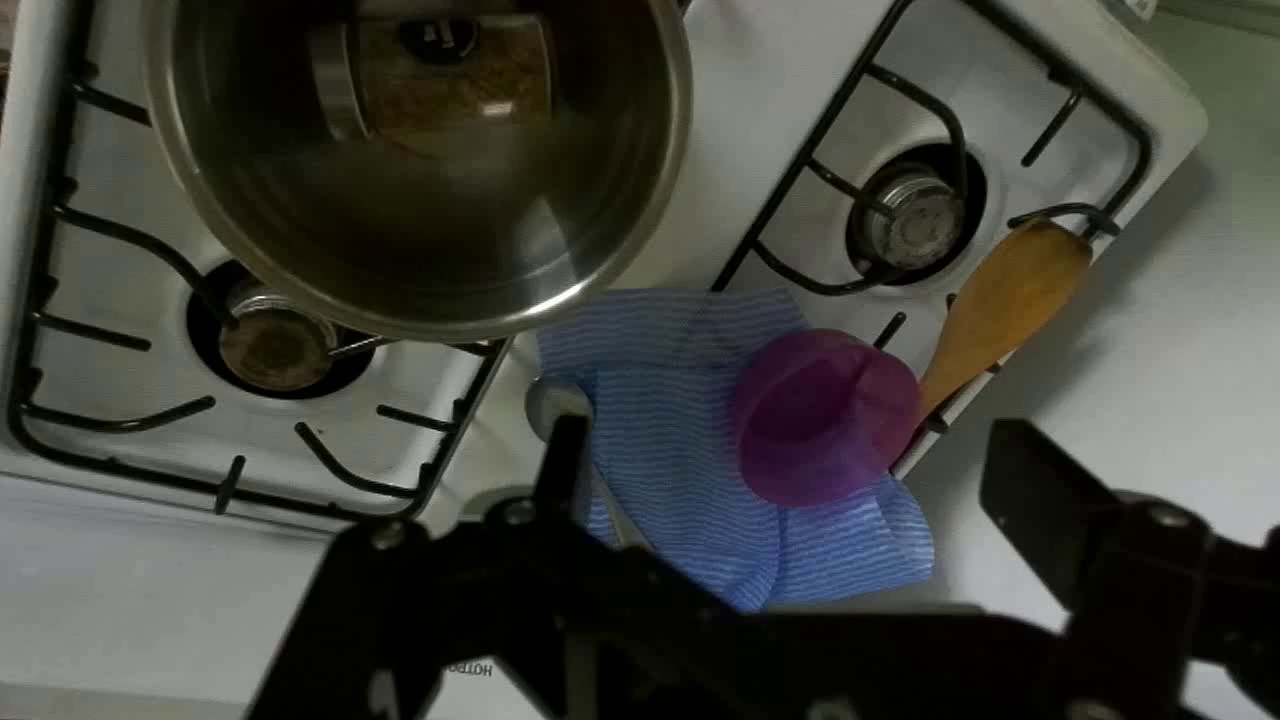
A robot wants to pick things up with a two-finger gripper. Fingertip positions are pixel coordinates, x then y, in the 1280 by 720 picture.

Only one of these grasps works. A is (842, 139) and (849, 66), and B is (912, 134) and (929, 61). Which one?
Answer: B

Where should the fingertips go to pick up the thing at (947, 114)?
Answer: [[912, 128], [950, 86]]

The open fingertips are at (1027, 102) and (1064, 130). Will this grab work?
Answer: Yes

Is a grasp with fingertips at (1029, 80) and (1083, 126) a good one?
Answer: Yes

